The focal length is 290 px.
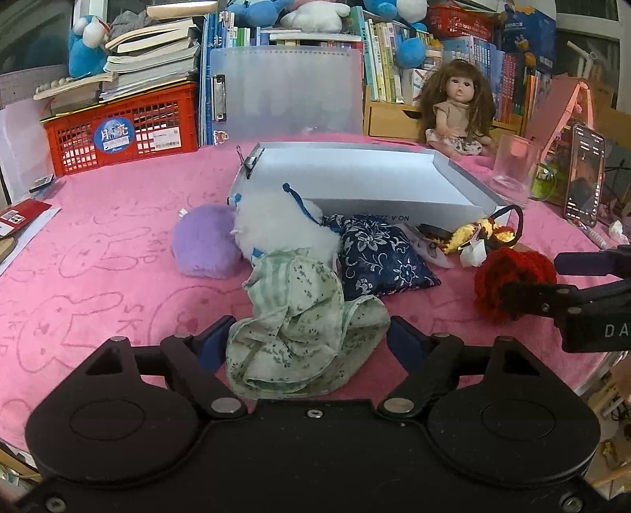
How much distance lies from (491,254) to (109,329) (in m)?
0.275

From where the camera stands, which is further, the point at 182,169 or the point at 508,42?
the point at 508,42

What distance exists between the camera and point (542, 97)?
58.4cm

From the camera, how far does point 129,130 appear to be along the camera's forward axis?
0.493 m

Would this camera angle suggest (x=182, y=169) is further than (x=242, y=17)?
No

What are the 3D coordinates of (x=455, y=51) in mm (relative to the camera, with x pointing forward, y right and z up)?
(589, 377, 530)

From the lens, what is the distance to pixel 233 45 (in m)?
0.477

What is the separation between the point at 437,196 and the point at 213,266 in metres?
0.293

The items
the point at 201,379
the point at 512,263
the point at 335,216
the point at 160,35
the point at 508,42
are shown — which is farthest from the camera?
the point at 508,42

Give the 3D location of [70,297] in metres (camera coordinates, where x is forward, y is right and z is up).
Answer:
(0.183, -0.207, -0.041)

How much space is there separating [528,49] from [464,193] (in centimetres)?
69.1

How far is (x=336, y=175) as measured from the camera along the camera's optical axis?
39.4cm

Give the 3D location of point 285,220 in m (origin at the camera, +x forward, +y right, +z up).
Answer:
(0.203, -0.020, 0.020)

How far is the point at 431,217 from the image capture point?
0.267 m

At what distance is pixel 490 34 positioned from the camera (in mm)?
574

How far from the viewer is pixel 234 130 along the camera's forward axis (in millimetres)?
541

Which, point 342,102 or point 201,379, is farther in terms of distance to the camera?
point 342,102

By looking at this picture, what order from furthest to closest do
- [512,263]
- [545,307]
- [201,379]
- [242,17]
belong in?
[242,17]
[512,263]
[545,307]
[201,379]

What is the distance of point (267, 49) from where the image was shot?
1.610 ft

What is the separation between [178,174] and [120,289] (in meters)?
0.280

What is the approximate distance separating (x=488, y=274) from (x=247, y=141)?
1.692 ft

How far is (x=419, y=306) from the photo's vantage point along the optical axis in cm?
19.8

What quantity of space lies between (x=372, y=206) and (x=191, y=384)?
0.224m
